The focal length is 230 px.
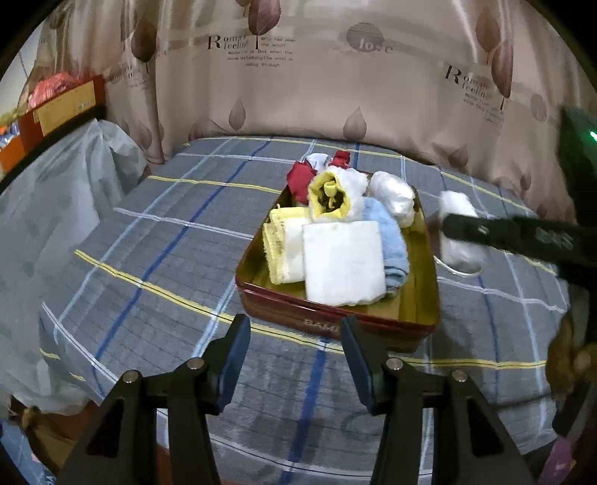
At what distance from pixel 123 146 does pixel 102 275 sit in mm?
646

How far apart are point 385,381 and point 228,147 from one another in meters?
0.54

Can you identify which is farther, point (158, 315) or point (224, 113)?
point (224, 113)

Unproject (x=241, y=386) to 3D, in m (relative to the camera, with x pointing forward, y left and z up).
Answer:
(0.161, 0.043, -0.104)

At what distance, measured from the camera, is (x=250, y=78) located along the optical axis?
1.349 feet

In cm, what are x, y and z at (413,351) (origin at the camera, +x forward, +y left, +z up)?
(18.1, -11.1, -8.8)

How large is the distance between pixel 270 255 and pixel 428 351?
0.18 meters

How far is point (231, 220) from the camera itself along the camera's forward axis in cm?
30.0

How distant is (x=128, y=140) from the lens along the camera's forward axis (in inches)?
22.53

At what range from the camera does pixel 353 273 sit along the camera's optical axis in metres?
0.19

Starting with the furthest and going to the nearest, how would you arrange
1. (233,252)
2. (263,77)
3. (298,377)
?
(263,77), (233,252), (298,377)

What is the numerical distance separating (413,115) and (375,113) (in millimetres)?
91

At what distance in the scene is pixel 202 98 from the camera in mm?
463

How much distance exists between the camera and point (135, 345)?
17.2 cm

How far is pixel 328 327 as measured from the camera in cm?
18.1

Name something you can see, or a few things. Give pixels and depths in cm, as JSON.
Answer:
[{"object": "light blue towel", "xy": [392, 238], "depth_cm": 22.4}, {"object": "red tin tray", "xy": [283, 298], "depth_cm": 17.2}, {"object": "patterned curtain", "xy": [335, 75], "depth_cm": 37.4}, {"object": "yellow-edged towel", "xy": [280, 246], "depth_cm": 21.2}, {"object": "white folded cloth", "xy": [343, 257], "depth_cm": 19.1}]

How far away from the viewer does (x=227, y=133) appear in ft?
1.74

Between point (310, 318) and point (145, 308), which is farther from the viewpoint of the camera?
point (145, 308)
